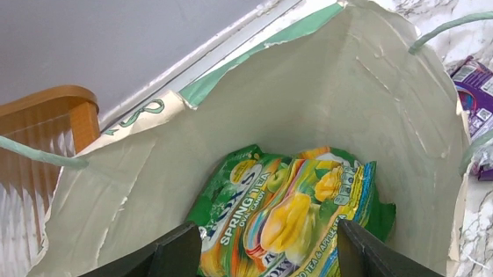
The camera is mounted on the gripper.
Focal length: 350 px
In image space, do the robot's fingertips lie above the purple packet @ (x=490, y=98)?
No.
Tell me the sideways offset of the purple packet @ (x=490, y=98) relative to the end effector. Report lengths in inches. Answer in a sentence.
The lateral offset of the purple packet @ (x=490, y=98) from the gripper fingertips is 9.5 inches right.
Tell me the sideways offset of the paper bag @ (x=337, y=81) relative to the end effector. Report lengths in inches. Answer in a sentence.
The lateral offset of the paper bag @ (x=337, y=81) from the gripper fingertips is 1.8 inches right.
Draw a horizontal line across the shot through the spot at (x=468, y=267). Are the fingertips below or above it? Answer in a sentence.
The fingertips appear above the spot at (x=468, y=267) in the shot.
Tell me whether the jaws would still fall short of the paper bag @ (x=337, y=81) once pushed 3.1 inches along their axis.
yes
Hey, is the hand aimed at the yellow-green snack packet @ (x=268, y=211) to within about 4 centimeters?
no
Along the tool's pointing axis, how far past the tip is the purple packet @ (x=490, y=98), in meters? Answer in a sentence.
In the gripper's forward direction, the gap from the tips to the purple packet @ (x=490, y=98) measures 0.235 meters.
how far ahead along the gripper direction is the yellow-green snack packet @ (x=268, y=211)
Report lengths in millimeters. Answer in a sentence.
Measured along the approach axis, the fingertips are short of the yellow-green snack packet @ (x=268, y=211) by 71 millimeters.
